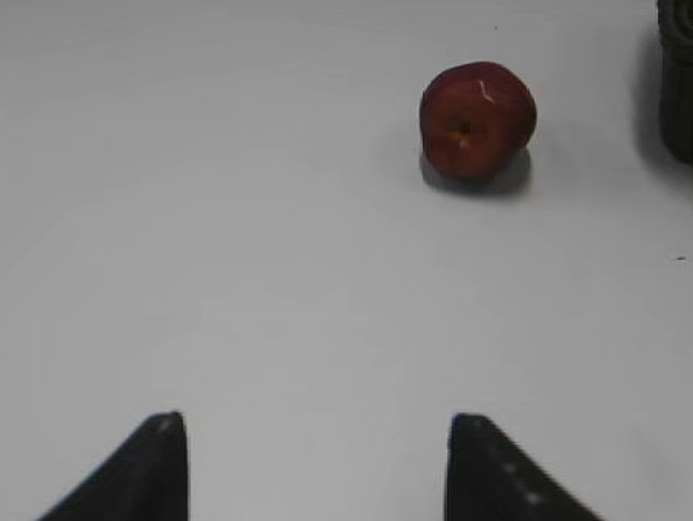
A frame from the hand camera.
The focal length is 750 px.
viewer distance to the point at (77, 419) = 38.2 cm
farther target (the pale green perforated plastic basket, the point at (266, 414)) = Not in view
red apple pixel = (478, 121)
